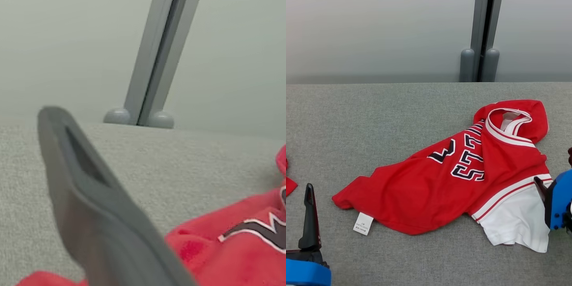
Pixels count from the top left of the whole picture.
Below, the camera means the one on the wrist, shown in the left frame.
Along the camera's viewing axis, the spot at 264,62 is 0.82m out.
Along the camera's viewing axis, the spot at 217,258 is 0.29m out.
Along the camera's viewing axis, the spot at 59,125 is 0.10m out.
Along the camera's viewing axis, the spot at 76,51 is 0.73m out.
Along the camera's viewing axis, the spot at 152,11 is 0.73m out.
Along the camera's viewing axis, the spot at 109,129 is 0.48m out.
